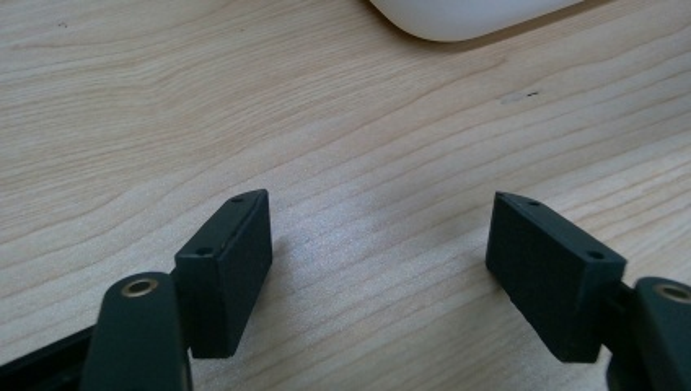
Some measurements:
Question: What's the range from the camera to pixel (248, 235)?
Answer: approximately 0.077 m

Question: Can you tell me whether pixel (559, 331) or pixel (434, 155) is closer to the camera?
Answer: pixel (559, 331)

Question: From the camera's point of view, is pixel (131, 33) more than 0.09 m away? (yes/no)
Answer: yes

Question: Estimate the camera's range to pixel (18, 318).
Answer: approximately 0.099 m

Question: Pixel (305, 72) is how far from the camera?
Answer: approximately 0.147 m

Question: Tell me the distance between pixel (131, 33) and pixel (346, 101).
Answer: approximately 0.105 m

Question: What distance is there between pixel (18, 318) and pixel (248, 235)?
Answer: approximately 0.079 m

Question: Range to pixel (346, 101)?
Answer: approximately 0.139 m

